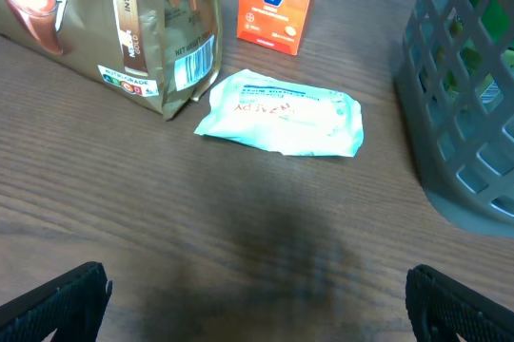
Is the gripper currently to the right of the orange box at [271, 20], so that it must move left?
No
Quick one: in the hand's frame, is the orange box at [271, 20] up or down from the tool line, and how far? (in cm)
Up by 7.3cm
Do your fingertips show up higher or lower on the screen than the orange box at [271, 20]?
Lower
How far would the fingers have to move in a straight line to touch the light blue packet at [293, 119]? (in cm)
16.0cm
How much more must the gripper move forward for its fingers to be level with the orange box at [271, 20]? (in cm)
26.6cm
